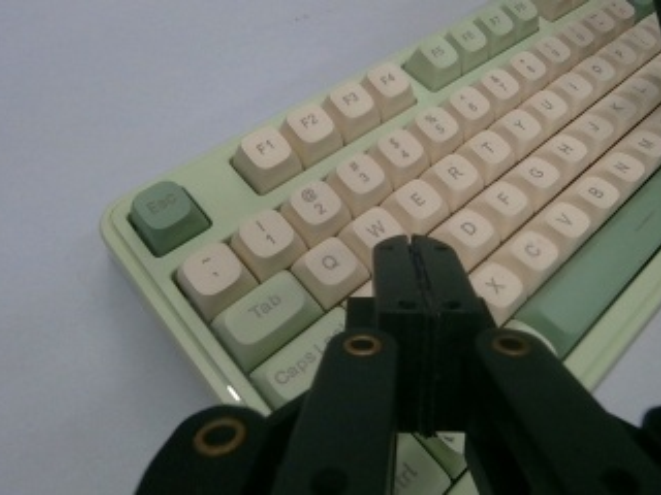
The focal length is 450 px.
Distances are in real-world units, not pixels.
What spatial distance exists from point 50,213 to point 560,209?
0.194 meters

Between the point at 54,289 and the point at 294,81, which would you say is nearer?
the point at 54,289

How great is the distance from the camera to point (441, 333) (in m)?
0.071

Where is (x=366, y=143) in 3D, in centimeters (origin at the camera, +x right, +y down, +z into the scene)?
(1.4, -3.9, 16.5)

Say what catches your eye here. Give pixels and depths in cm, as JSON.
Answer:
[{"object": "green space bar", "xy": [635, 232], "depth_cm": 14.3}]

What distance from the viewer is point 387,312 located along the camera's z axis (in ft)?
0.236

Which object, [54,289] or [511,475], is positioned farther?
[54,289]

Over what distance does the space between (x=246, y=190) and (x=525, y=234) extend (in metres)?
0.094

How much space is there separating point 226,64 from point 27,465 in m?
0.192

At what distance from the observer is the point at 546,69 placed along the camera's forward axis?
183mm

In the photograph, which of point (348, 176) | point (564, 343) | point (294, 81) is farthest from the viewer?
point (294, 81)

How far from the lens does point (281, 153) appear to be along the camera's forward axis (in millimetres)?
152

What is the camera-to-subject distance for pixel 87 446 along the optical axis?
13.8 centimetres

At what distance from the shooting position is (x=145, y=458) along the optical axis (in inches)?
5.35

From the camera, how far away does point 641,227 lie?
0.144 metres

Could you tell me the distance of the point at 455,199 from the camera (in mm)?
152

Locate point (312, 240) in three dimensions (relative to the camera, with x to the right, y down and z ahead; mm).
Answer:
(-5, -2, 142)

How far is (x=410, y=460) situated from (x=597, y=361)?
65mm
